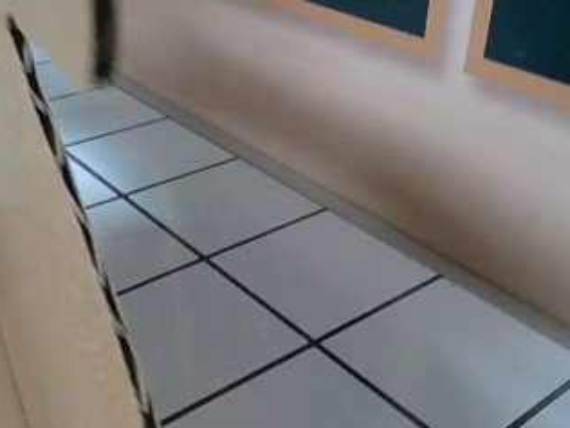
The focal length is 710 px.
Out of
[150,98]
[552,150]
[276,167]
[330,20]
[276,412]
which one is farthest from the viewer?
[150,98]

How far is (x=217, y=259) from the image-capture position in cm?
42.6

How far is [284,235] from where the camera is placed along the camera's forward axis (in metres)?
0.452

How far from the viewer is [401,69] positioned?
0.452 m

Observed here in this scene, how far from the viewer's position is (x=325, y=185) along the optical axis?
0.537 m

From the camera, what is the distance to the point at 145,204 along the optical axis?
482mm

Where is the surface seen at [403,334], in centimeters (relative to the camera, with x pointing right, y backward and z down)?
(6.1, -36.7, 6.3)

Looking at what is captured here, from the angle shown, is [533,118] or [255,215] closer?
[533,118]

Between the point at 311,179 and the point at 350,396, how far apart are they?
0.240 meters

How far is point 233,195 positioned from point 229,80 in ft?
0.464

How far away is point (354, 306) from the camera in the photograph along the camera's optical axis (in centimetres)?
38.8

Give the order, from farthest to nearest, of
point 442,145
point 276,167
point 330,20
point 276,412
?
1. point 276,167
2. point 330,20
3. point 442,145
4. point 276,412

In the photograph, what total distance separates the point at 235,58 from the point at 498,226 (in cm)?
26.5

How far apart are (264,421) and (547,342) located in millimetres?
157

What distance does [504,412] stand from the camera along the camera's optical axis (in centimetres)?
31.9

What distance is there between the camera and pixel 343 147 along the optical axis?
51.1 centimetres

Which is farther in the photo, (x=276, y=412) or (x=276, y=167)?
(x=276, y=167)

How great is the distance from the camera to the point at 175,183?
0.512 m

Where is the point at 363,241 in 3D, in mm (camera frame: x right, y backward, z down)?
(49, -446, 17)

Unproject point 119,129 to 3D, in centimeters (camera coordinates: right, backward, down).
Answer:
(-13.5, -59.4, -6.8)

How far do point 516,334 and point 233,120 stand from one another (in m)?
0.324

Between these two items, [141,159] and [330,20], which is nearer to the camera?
[330,20]

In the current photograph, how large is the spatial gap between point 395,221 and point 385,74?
0.096m
